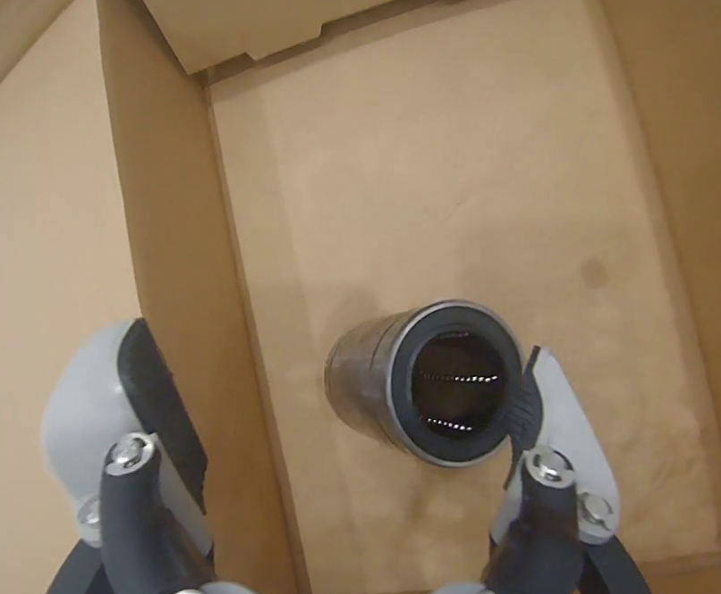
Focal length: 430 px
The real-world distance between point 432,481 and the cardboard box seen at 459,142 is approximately six inches.
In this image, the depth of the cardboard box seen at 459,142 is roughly eight inches.
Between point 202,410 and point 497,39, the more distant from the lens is point 497,39.
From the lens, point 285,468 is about eight inches away.
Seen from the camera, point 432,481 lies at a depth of eight inches.
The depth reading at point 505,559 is three inches.
